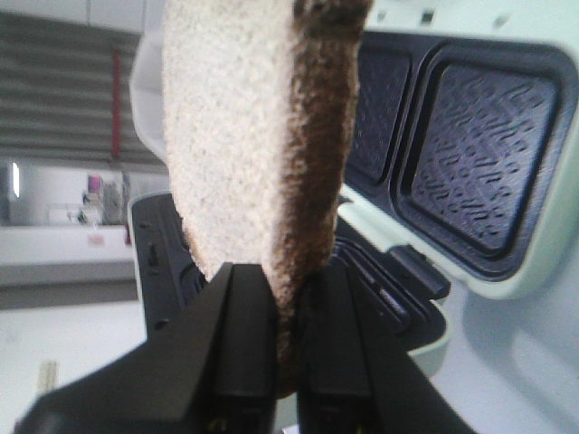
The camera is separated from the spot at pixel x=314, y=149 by 0.09 metres.
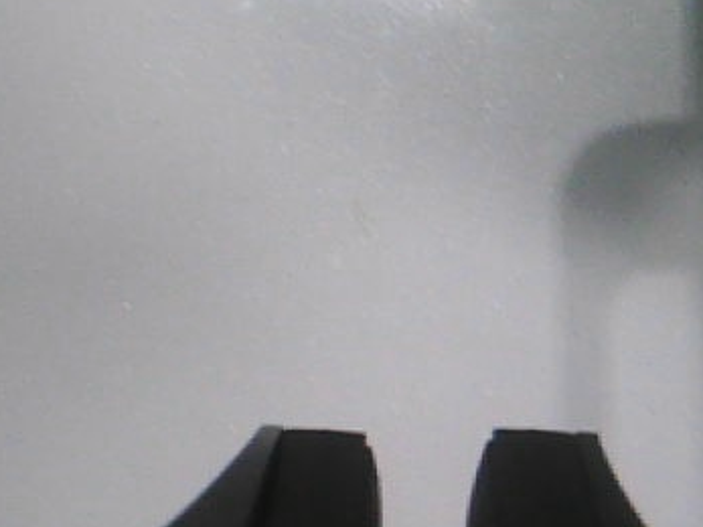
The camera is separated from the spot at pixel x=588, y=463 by 0.11 metres.
